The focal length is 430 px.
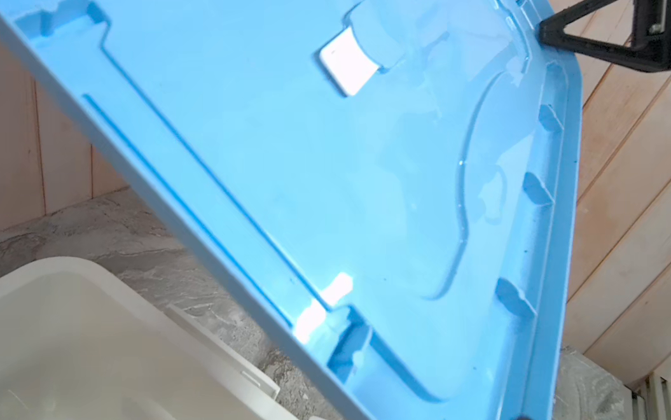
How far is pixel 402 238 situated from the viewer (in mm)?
144

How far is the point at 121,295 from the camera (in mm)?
257

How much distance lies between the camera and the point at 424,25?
0.665 feet

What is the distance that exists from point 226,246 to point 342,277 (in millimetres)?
37

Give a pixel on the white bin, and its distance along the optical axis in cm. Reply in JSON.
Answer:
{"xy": [157, 335], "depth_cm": 24.9}

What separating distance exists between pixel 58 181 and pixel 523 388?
54.4 cm

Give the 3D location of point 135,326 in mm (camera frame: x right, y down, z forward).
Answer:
(-125, 67, 254)

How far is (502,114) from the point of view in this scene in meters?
0.233

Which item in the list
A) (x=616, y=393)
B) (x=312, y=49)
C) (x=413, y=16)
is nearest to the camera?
(x=312, y=49)

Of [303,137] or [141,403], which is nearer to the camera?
[303,137]

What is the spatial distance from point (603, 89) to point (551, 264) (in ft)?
1.822

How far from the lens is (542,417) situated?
139 millimetres

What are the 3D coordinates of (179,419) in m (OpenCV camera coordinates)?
(-0.099, 0.123, 0.263)

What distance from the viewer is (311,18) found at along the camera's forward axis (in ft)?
0.483

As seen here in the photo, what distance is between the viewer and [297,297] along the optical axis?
0.350 feet

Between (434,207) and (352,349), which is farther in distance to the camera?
(434,207)

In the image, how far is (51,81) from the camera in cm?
8.0

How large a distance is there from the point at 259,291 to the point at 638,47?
325mm
